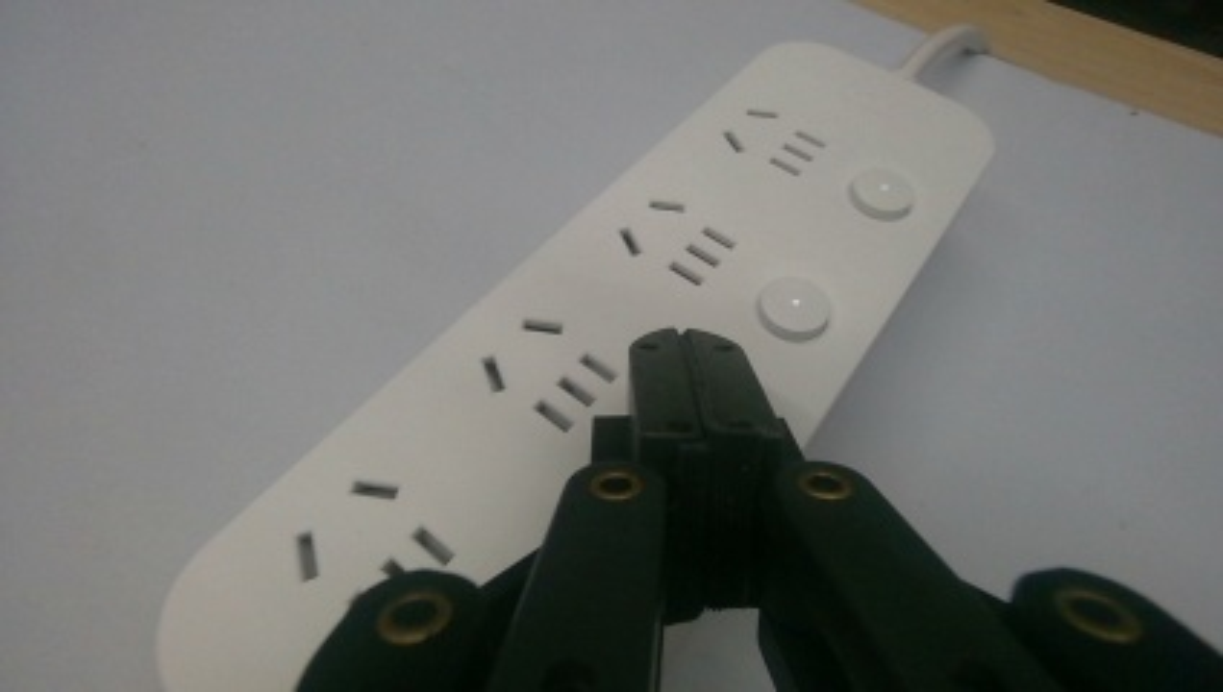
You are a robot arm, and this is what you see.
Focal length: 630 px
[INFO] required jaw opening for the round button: 0.5 inches
